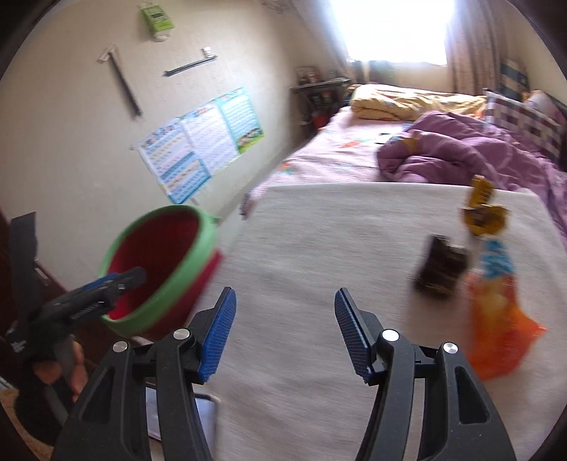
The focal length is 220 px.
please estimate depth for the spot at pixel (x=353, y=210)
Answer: about 28.8 cm
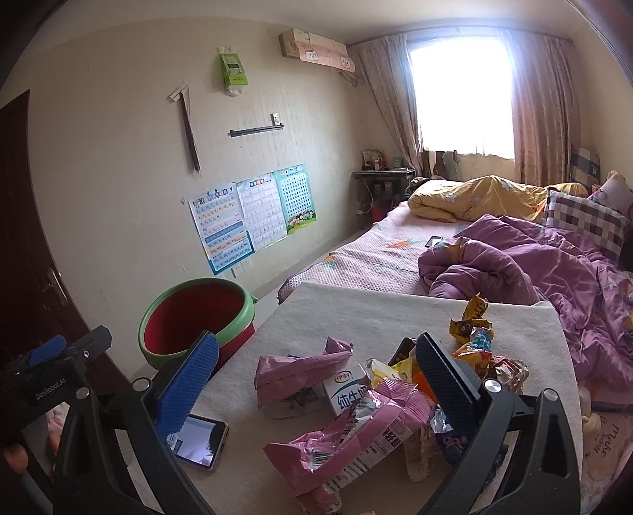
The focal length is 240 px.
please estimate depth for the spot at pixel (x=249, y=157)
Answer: about 169.0 cm
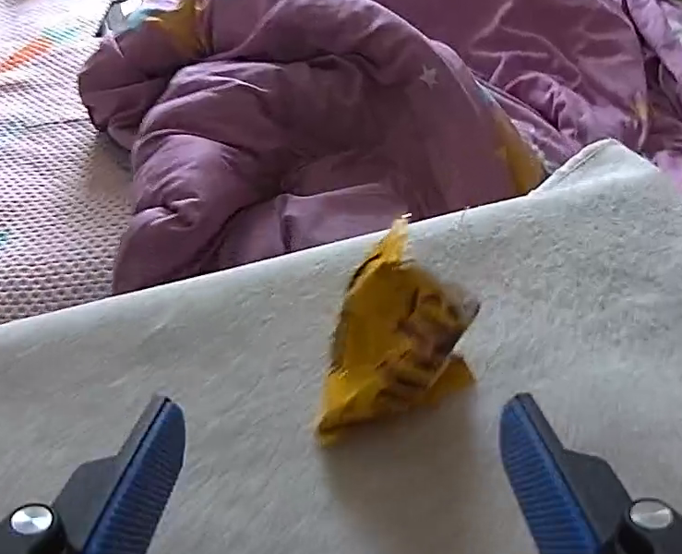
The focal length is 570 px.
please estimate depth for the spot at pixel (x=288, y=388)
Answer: about 17.7 cm
